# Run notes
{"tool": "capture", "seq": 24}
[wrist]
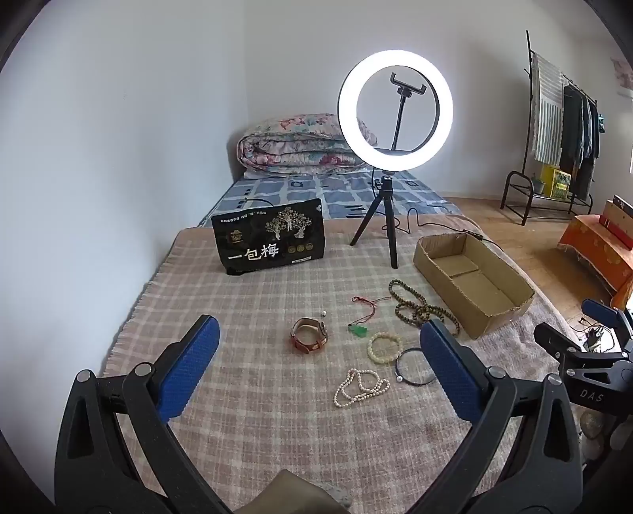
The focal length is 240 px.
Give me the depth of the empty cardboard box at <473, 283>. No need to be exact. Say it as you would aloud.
forty-six centimetres

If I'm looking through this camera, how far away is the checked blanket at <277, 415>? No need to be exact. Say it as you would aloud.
twenty-six centimetres

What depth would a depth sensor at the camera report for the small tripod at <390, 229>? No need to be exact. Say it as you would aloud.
fifty-three centimetres

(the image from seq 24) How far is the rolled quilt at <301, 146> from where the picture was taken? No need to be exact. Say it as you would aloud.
one hundred nineteen centimetres

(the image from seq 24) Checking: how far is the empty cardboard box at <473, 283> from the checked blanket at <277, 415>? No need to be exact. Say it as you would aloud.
forty-six centimetres

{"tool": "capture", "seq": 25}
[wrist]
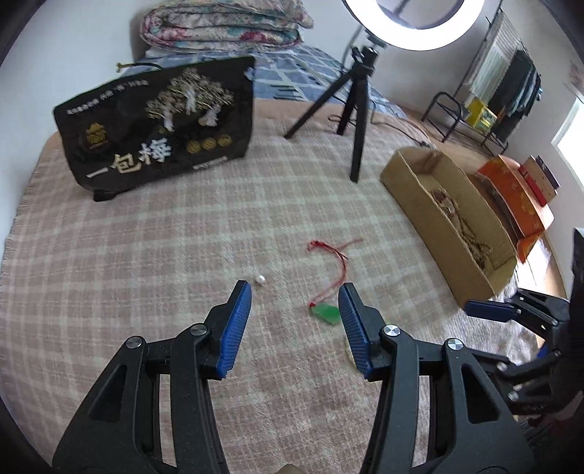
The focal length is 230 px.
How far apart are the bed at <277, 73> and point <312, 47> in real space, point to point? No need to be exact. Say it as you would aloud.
eighty-two centimetres

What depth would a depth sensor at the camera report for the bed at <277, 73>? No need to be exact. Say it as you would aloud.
sixty centimetres

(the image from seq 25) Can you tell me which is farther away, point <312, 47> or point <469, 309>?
point <312, 47>

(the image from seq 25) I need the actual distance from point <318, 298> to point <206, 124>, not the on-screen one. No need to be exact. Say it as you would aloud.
twenty-three centimetres

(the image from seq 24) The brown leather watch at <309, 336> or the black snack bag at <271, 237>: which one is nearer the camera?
the brown leather watch

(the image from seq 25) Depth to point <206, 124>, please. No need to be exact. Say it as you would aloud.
twenty-three centimetres

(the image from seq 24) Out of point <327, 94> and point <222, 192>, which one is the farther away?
point <327, 94>

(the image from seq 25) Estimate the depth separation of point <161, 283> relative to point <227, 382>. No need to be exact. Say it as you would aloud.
three centimetres

